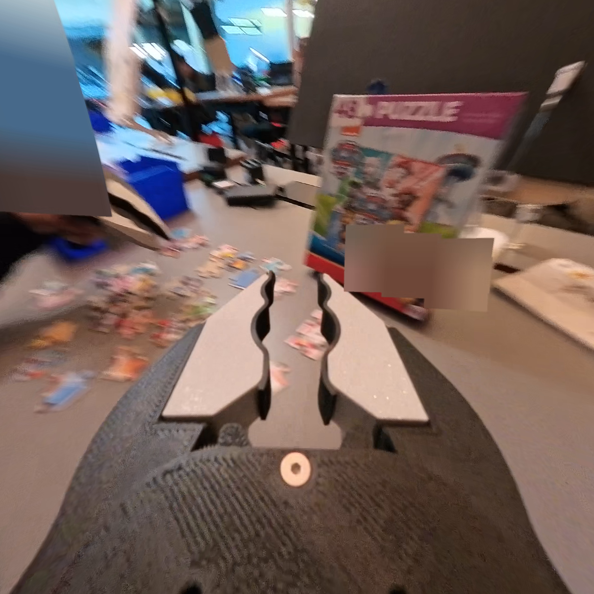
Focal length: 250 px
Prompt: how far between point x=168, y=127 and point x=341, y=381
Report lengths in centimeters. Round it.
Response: 508 centimeters.

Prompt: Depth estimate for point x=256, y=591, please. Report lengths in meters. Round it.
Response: 0.04 meters.

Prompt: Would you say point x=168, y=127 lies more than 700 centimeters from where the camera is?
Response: Nope.

